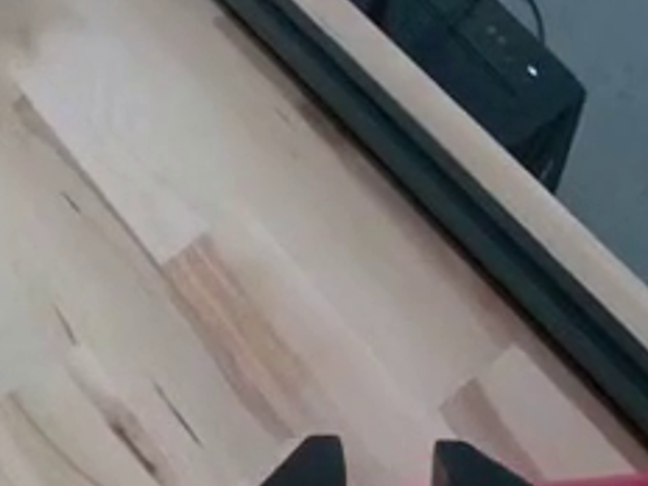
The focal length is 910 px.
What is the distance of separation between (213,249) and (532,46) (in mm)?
547

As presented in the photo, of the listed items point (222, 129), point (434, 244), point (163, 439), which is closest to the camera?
point (163, 439)

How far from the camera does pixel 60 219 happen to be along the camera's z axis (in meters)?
0.388

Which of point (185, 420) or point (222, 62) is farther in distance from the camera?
point (222, 62)

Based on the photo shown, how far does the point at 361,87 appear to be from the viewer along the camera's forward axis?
0.386 m

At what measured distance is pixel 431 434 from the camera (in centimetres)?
33.6

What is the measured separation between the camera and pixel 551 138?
836 mm

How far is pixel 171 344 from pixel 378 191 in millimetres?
106

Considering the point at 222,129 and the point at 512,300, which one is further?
the point at 222,129

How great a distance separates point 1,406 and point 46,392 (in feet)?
0.061

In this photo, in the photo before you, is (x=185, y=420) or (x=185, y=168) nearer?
(x=185, y=420)

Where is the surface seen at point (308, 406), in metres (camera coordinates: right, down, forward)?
(-0.006, 0.063, 0.344)

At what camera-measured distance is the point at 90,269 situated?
0.377 meters

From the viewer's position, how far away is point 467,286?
36.0 cm

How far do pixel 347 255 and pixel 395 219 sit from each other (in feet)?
0.082

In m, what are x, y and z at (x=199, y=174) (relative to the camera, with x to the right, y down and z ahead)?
(-0.054, -0.029, 0.392)

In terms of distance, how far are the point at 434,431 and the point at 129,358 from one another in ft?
0.405

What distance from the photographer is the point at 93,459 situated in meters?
0.342

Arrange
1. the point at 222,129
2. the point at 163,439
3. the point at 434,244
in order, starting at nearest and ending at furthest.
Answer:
the point at 163,439 → the point at 434,244 → the point at 222,129

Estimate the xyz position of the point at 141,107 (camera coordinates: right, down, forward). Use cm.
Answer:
(-8.2, -6.0, 40.9)

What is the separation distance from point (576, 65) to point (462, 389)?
3.907 ft

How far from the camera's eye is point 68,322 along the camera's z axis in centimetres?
36.7

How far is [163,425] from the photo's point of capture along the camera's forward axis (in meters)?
0.345
